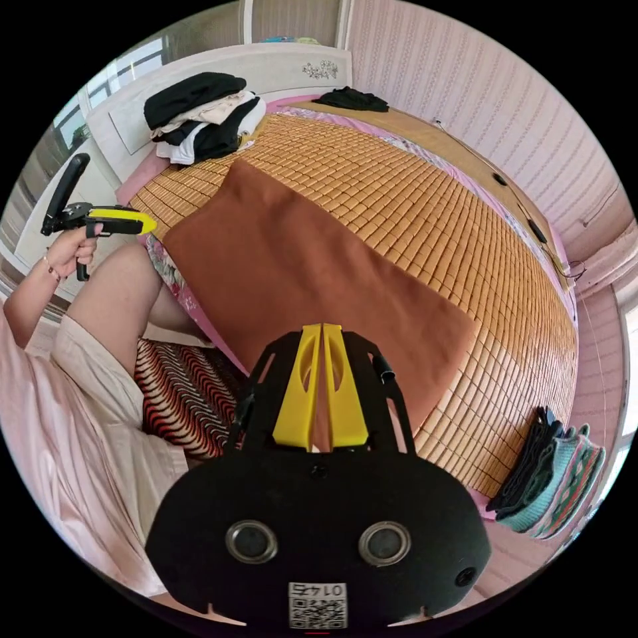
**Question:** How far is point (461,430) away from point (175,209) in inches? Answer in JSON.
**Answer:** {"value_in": 31.4}

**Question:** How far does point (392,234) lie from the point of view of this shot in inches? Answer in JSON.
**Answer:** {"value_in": 13.7}

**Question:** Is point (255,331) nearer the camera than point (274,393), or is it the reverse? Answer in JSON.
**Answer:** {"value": "point (274,393)"}

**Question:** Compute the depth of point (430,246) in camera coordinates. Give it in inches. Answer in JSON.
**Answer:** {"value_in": 13.8}

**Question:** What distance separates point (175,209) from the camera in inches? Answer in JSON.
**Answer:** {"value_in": 13.4}

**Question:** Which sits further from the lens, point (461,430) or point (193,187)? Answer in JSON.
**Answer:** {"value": "point (193,187)"}

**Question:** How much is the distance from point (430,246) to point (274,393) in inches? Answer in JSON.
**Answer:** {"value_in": 17.0}

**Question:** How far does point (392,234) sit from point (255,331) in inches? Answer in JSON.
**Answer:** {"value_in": 12.9}

